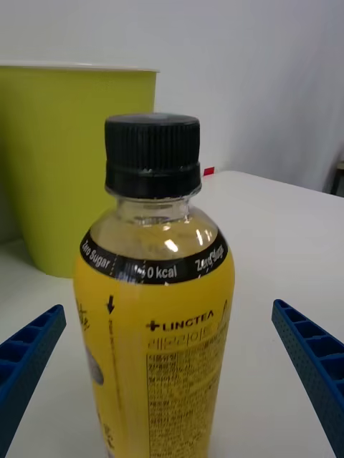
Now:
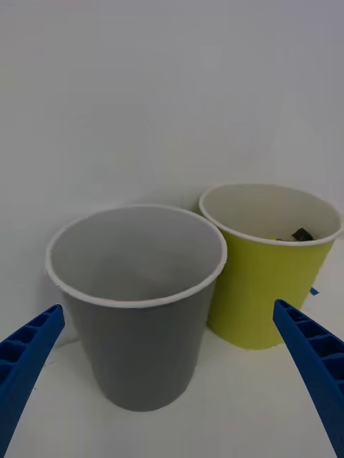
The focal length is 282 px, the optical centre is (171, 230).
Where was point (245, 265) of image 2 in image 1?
[24, 122]
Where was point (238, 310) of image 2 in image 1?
[47, 211]
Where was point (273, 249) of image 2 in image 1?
[47, 79]
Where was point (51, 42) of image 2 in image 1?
out of view
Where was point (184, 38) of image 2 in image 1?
out of view
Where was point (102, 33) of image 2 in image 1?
out of view
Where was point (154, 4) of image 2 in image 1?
out of view
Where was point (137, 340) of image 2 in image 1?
out of view
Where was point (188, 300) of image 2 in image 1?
out of view
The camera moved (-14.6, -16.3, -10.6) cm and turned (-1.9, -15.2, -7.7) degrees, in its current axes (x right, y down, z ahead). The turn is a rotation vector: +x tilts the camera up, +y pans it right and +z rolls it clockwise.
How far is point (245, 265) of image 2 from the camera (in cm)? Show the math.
Same point in image 1: (24, 122)
Lens distortion: small
Corrected for the turn = (24, 122) rotated by (1.9, 15.2, 7.7) degrees = (122, 108)
Parallax in y = 108 − 265 = -157 px
Pixels from centre = 108 − 230 = -122 px
Depth = (focal length × move down − pixels from centre × move ahead) ÷ parallax = (282 × (-16.3) − (-122) × (-10.6)) ÷ (-157) = (-4596.6 − 1293.2) ÷ (-157) = -5889.8 ÷ (-157) = 37.5 cm
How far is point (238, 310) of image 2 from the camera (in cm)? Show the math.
Same point in image 1: (47, 211)
Lens distortion: small
Corrected for the turn = (47, 211) rotated by (1.9, 15.2, 7.7) degrees = (132, 193)
Parallax in y = 193 − 310 = -117 px
Pixels from centre = 193 − 230 = -37 px
Depth = (focal length × move down − pixels from centre × move ahead) ÷ parallax = (282 × (-16.3) − (-37) × (-10.6)) ÷ (-117) = (-4596.6 − 392.2) ÷ (-117) = -4988.8 ÷ (-117) = 42.6 cm
